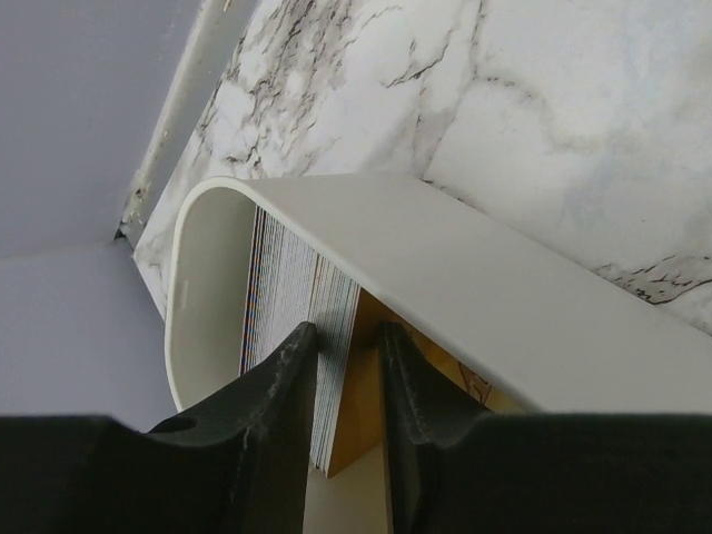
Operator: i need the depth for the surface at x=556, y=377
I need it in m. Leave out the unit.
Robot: 0.088
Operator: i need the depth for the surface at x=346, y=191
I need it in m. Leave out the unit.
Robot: 0.144
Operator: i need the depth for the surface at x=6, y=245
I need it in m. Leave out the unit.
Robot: 0.352
